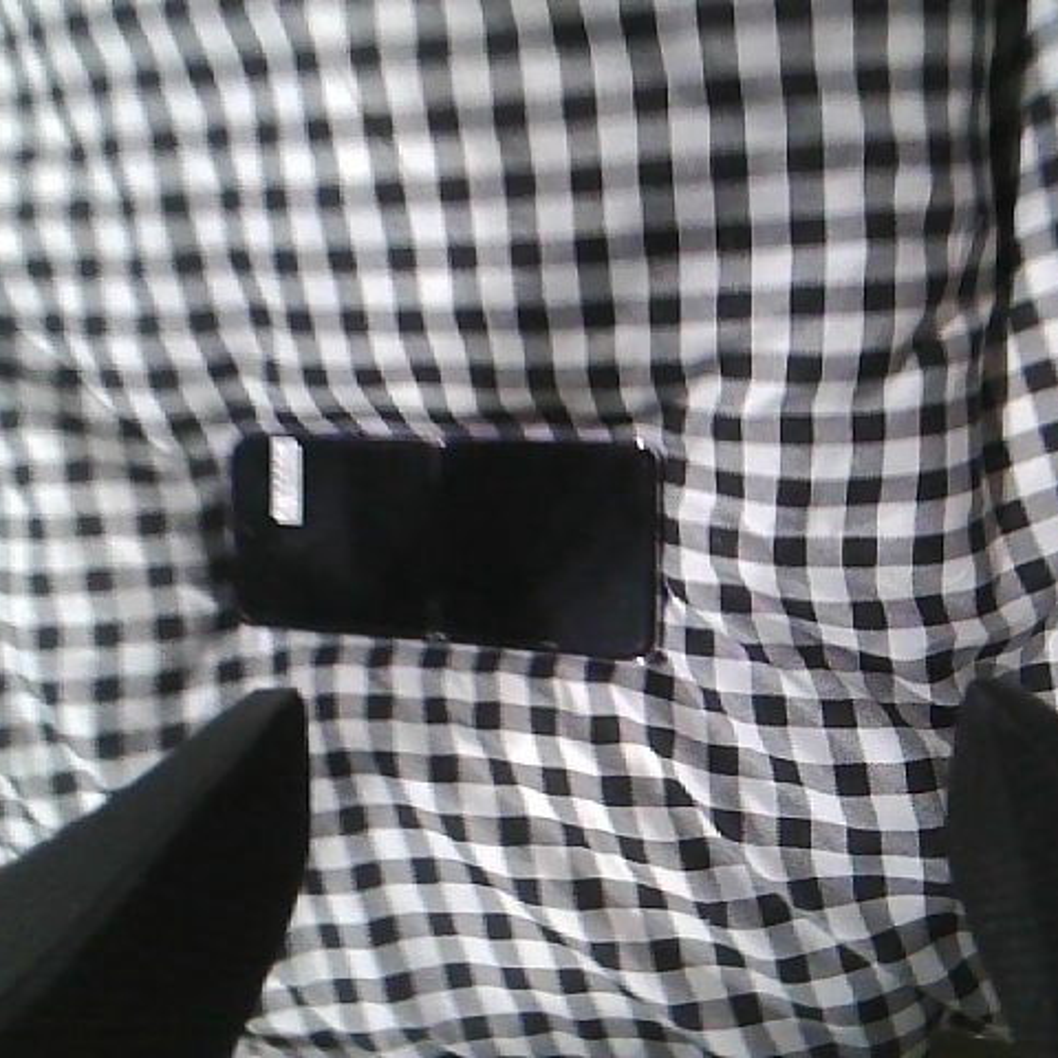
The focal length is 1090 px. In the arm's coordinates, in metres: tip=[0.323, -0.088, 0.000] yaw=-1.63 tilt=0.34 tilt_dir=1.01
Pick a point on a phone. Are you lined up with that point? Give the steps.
Phone: at (446, 538)
Spot straight below the gripper: (844, 454)
Offset right in the image ≈ -0.138 m
Offset up in the image ≈ -0.042 m
Image right, in the arm's axes = (cos(yaw), sin(yaw)) = (cos(-1.63), sin(-1.63)) = (-0.059, -0.998)
Image up, in the arm's axes = (-sin(yaw), cos(yaw)) = (0.998, -0.059)
Move = offset right × image right + offset up × image up = -0.138 × (-0.059, -0.998) + (-0.042) × (0.998, -0.059) = (-0.034, 0.140) m
Goal = tip + move = (0.323, -0.088) + (-0.034, 0.140) = (0.289, 0.052) m
Length of the move = √((-0.034)² + 0.140²) = 0.144 m
Lined up (within 0.02 m)? 0.144 ≥ 0.02, so no
